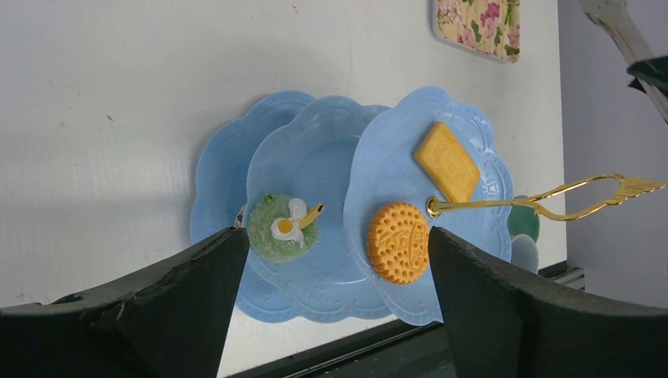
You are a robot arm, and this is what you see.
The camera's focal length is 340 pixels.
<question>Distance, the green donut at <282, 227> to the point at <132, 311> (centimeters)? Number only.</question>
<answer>17.7</answer>
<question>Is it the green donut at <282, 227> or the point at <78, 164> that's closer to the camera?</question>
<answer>green donut at <282, 227></answer>
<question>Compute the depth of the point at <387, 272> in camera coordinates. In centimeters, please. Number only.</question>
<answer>19.2</answer>
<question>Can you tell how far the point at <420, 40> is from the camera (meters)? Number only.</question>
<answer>0.486</answer>
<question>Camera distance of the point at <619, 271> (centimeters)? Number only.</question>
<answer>68.0</answer>
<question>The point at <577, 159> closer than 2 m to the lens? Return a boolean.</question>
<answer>true</answer>
